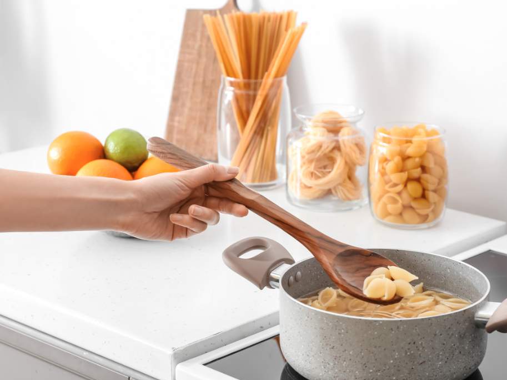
The Euclidean distance from the glass jar near 254,129 to the grey speckled saucepan near 383,338 measures 0.6 m.
The Euclidean distance from the wooden spoon near 316,241 to the dry spaghetti near 249,64 measures 0.5 m.
The Euclidean distance from the spot at pixel 422,155 to the spot at pixel 417,325 measures 0.4 m.
The Euclidean distance from the spot at pixel 398,8 to the spot at pixel 374,333 measures 0.7 m.
The estimated depth of the wooden spoon from the camera is 1.2 m.
The depth of the grey speckled saucepan near 383,338 is 1.0 m.
The extra depth of the glass jar near 254,129 over the spot at pixel 417,325 is 0.6 m.
The dry spaghetti has a depth from the camera of 1.6 m.
